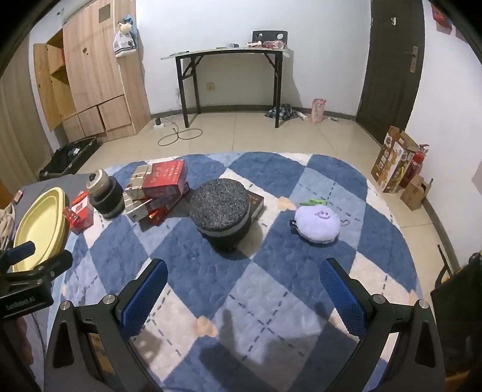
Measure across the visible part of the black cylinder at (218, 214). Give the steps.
Real span ≈ 6.7 cm
Edges: (190, 216), (249, 212)
Span in the image = sqrt((249 - 190)^2 + (216 - 212)^2) = 59 px
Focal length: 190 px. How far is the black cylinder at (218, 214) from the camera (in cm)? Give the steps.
Depth = focal length * real span / span in the image = 190 * 6.7 / 59 = 21.6 cm
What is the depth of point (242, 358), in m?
0.163
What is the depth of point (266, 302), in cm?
20.6
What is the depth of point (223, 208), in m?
0.208
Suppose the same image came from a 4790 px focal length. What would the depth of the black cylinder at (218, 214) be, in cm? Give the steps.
Depth = focal length * real span / span in the image = 4790 * 6.7 / 59 = 543.9 cm
